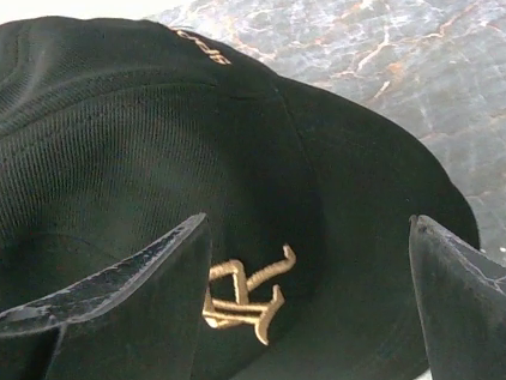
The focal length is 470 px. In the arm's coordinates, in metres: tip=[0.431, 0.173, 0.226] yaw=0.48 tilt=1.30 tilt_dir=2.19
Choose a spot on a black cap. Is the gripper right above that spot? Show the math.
Black cap: pixel (90, 134)
Spot straight below the gripper: (442, 303)
Offset right in the picture ≈ -0.059 m
Offset up in the picture ≈ 0.030 m
Picture right, in the arm's axes = (cos(yaw), sin(yaw)) = (cos(0.48), sin(0.48)) = (0.887, 0.462)
Picture up, in the arm's axes = (-sin(yaw), cos(yaw)) = (-0.462, 0.887)
Move = offset right * picture right + offset up * picture up = -0.059 * (0.887, 0.462) + 0.030 * (-0.462, 0.887) = (-0.066, -0.001) m
Goal = tip + move = (0.431, 0.173) + (-0.066, -0.001) = (0.365, 0.172) m
Distance to move = sqrt((-0.066)^2 + (-0.001)^2) = 0.066 m
Lined up (within 0.02 m)? 0.066 >= 0.02, so no
